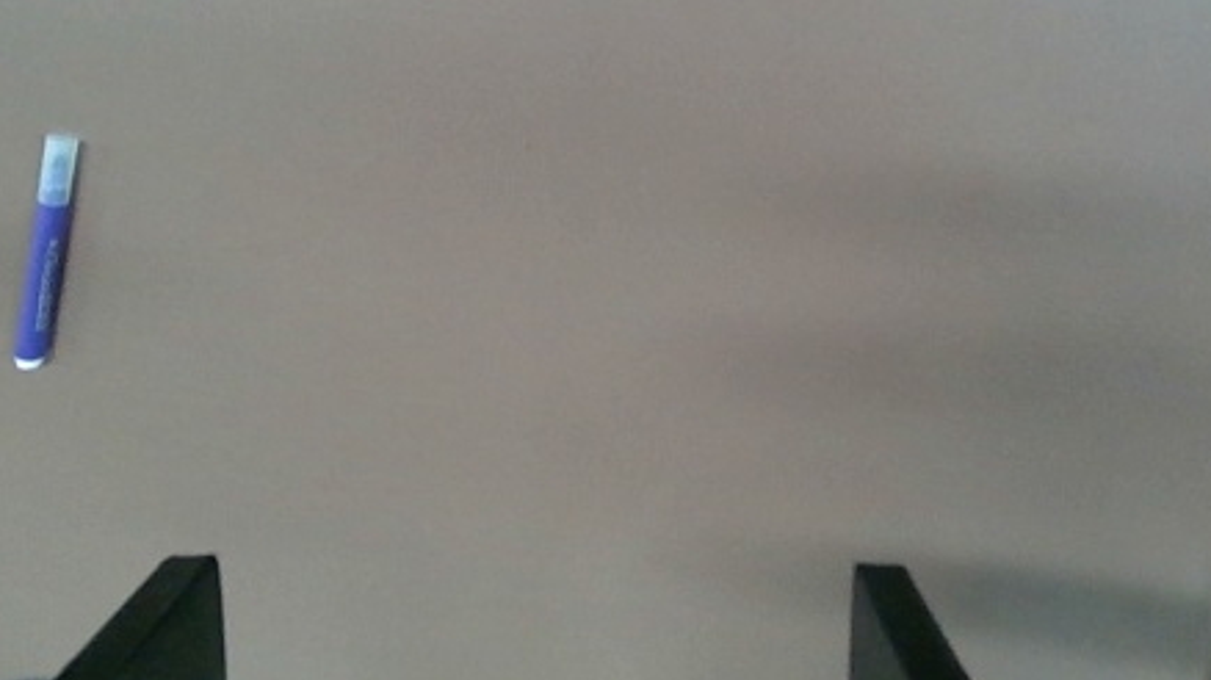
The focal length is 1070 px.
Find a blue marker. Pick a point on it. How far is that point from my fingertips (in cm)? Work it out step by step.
Where the fingertips would meet: at (547, 590), depth ≈ 16.4 cm
Blue marker: at (37, 322), depth ≈ 57.1 cm
Forward = object depth − fingertip depth = 57.1 − 16.4 = 40.7 cm
Right of the fingertips ≈ -30.1 cm
Down from the fingertips ≈ 0.6 cm
Total distance = √(forward² + right² + down²) = √(40.7² + (-30.1)² + 0.6²) = 50.6 cm
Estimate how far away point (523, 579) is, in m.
0.62
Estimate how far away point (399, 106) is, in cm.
55.1
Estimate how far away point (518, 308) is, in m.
0.58
